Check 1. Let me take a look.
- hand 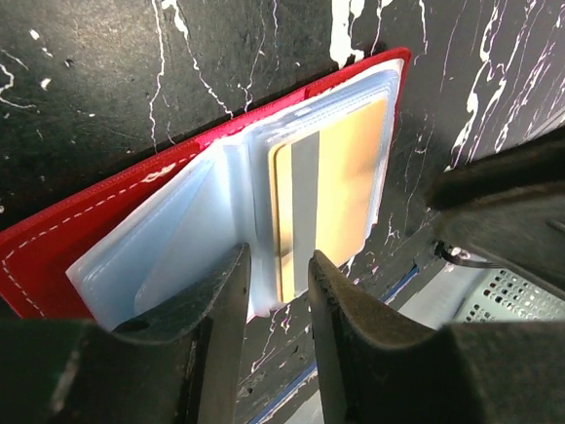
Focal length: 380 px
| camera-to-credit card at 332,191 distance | 0.154 meters |
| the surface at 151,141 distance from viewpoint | 0.100 meters |
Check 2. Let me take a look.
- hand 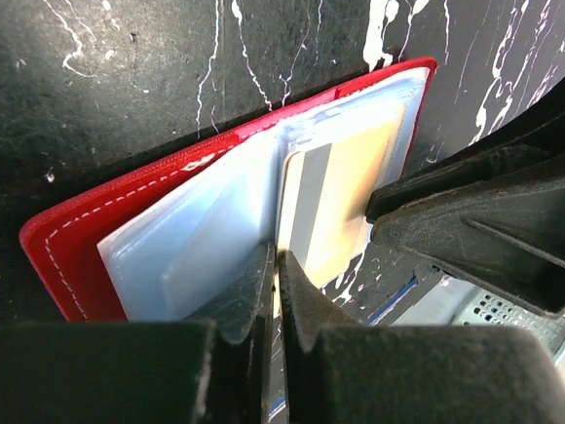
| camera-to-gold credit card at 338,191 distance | 0.153 meters |
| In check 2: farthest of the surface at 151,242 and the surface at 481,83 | the surface at 481,83 |
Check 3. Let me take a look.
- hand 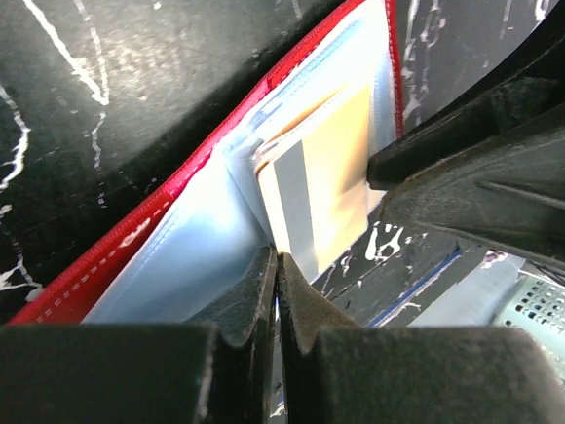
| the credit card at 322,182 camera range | 0.142 meters |
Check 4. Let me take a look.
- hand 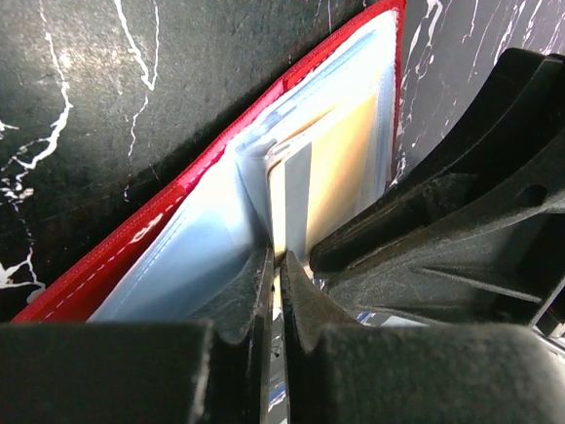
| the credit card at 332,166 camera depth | 0.139 meters |
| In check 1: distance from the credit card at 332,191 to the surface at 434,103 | 0.102 meters |
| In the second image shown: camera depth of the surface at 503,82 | 0.255 meters |
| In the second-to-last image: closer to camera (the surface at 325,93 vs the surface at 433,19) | the surface at 325,93 |
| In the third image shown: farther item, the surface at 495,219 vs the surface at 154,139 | the surface at 495,219 |
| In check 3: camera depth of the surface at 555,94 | 0.140 meters |
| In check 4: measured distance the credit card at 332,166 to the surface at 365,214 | 0.032 meters |
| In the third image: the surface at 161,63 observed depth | 0.097 meters |
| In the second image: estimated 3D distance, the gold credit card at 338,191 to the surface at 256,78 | 0.062 meters |
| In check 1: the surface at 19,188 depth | 0.083 meters |
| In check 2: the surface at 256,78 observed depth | 0.107 meters |
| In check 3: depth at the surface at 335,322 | 0.080 meters |
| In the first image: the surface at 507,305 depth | 0.732 meters |
